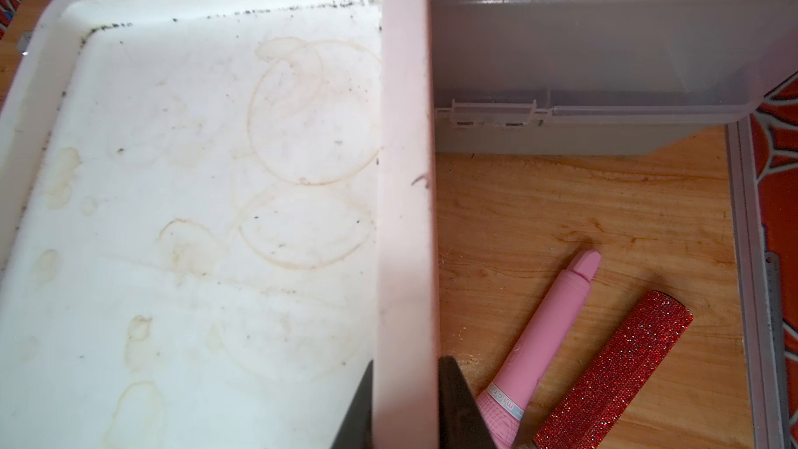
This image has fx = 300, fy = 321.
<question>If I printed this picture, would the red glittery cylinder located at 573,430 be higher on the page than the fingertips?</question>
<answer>nope</answer>
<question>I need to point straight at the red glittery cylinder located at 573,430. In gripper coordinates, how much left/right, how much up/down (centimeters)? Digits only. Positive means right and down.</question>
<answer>(14.2, 19.7)</answer>
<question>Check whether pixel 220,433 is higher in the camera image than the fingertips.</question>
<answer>nope</answer>
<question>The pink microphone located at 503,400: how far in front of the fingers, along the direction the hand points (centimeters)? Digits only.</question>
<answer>10.9</answer>
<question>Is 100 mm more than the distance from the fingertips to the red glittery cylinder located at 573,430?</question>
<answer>nope</answer>
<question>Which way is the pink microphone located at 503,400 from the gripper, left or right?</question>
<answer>right</answer>
